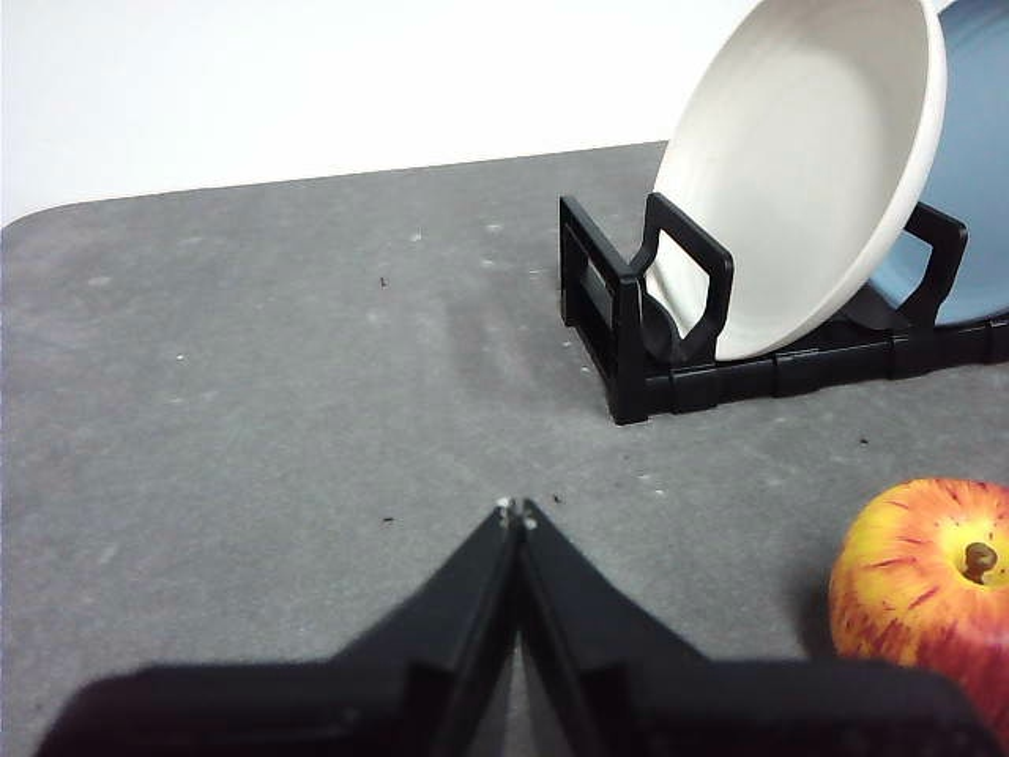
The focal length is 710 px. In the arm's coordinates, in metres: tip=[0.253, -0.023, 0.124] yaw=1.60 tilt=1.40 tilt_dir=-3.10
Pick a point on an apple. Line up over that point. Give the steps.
Apple: at (930, 585)
Spot straight below the gripper: below the picture
Offset right in the picture ≈ 0.103 m
Offset up in the picture ≈ 0.031 m
Picture right, in the arm's axes = (cos(yaw), sin(yaw)) = (cos(1.60), sin(1.60)) = (-0.029, 1.000)
Picture up, in the arm's axes = (-sin(yaw), cos(yaw)) = (-1.000, -0.029)
Move = offset right × picture right + offset up × picture up = 0.103 × (-0.029, 1.000) + 0.031 × (-1.000, -0.029) = (-0.034, 0.102) m
Goal = tip + move = (0.253, -0.023) + (-0.034, 0.102) = (0.219, 0.079) m
Distance to move = √((-0.034)² + 0.102²) = 0.108 m
Lined up already (within 0.02 m)? 0.108 ≥ 0.02, so no
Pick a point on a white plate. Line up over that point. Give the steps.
White plate: at (796, 166)
Spot straight below the gripper: below the picture
Offset right in the picture ≈ 0.146 m
Offset up in the picture ≈ 0.280 m
Picture right, in the arm's axes = (cos(yaw), sin(yaw)) = (cos(1.60), sin(1.60)) = (-0.029, 1.000)
Picture up, in the arm's axes = (-sin(yaw), cos(yaw)) = (-1.000, -0.029)
Move = offset right × picture right + offset up × picture up = 0.146 × (-0.029, 1.000) + 0.280 × (-1.000, -0.029) = (-0.284, 0.138) m
Goal = tip + move = (0.253, -0.023) + (-0.284, 0.138) = (-0.031, 0.115) m
Distance to move = √((-0.284)² + 0.138²) = 0.316 m
Lined up already (within 0.02 m)? 0.316 ≥ 0.02, so no
